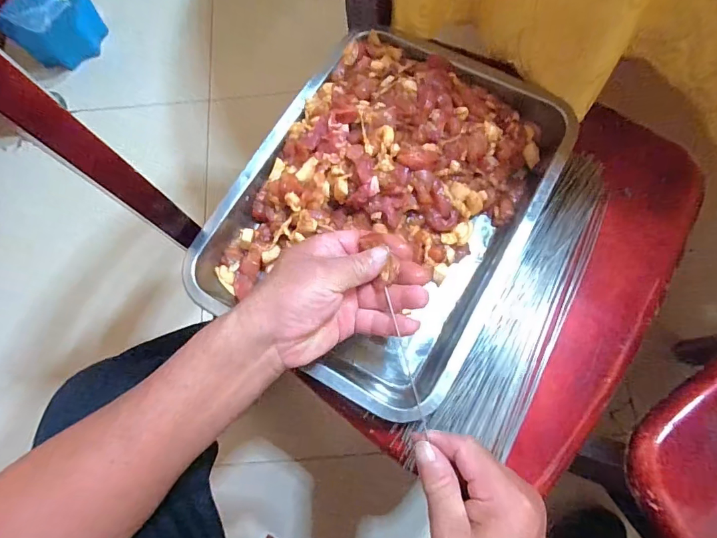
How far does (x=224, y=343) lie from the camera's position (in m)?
0.272

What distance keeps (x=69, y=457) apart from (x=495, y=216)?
1.283 ft

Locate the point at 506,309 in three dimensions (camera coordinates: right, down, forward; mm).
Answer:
(139, 38, 393)

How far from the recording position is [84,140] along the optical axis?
26.8 centimetres

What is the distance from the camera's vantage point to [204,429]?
0.921 feet

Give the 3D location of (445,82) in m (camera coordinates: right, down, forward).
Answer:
(0.086, -0.184, 0.414)

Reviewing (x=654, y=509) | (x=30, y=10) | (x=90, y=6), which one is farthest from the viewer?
(x=90, y=6)

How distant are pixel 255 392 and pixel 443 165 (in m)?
0.260

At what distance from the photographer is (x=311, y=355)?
0.303m

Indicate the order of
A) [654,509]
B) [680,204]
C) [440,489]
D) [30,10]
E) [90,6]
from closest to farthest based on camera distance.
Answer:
[440,489] → [654,509] → [680,204] → [30,10] → [90,6]

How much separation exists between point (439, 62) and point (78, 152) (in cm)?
32.8

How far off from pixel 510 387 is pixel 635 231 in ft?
0.665

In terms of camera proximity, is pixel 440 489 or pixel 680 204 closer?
pixel 440 489

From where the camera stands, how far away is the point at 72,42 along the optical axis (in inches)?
40.18

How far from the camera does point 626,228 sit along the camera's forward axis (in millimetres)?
416

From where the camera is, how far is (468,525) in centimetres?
24.8

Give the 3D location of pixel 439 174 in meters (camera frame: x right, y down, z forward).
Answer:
(0.077, -0.090, 0.398)

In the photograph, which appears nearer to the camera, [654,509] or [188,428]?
[188,428]

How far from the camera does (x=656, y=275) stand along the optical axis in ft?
1.332

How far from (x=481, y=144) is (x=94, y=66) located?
119.5cm

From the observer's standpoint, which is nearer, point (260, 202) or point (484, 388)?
point (484, 388)

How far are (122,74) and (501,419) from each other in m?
1.357

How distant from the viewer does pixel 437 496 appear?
0.263 m
